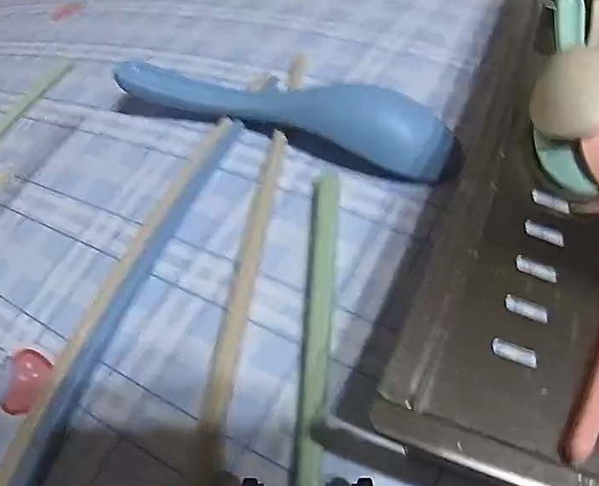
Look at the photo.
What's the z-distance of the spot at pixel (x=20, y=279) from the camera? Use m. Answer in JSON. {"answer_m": 0.184}
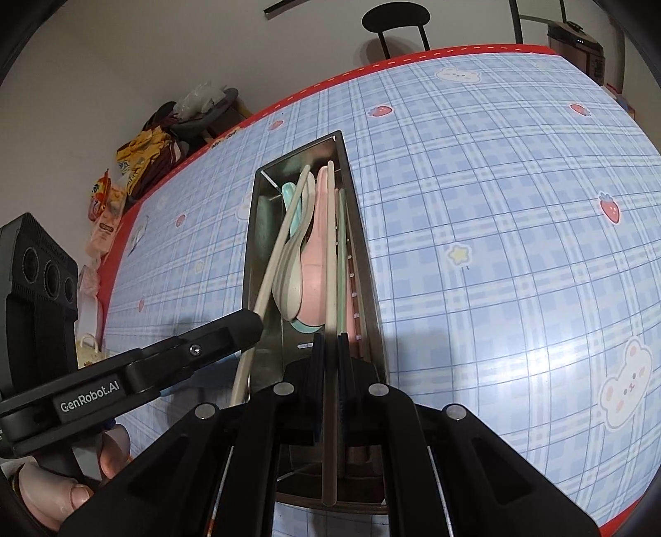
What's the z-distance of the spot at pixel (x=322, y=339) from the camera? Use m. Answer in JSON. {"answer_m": 0.118}
